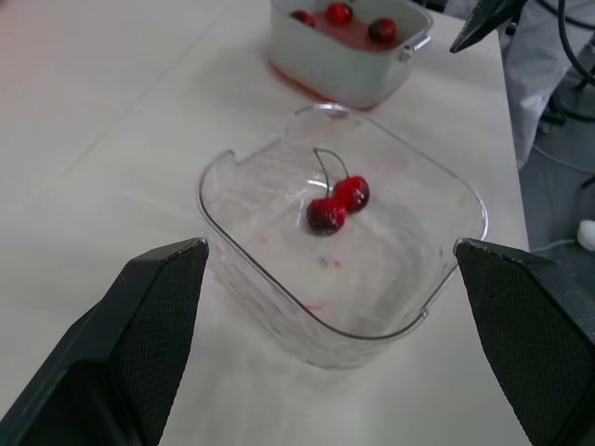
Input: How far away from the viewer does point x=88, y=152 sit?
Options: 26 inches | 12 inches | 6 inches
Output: 12 inches
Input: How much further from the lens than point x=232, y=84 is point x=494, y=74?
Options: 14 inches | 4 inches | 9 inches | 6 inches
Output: 4 inches
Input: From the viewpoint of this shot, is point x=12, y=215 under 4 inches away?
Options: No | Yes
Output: No
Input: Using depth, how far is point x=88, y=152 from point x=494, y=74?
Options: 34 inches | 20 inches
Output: 20 inches
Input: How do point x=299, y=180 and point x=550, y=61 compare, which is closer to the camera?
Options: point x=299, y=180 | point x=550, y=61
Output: point x=299, y=180
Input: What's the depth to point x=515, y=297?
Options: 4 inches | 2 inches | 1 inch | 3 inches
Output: 3 inches
